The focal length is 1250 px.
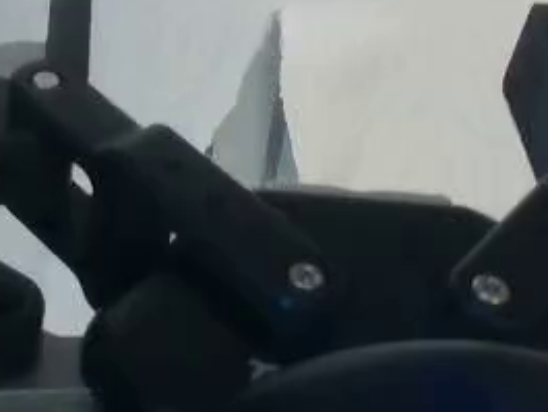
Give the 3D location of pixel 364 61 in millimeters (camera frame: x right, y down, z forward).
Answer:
(49, -78, 683)

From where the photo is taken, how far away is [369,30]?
0.668 metres

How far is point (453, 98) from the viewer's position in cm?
70.6

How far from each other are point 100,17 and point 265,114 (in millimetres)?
104

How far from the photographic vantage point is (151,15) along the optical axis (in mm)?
652

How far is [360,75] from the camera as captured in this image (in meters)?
0.689

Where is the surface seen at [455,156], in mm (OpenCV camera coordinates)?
(104, -29, 737)

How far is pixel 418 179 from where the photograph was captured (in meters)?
0.749

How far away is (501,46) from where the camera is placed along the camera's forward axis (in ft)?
2.229

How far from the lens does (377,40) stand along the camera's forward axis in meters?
0.673

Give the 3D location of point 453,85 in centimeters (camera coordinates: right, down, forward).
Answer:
(9.7, -6.6, 70.0)

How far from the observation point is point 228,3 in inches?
25.56

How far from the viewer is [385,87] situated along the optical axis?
69.7 cm
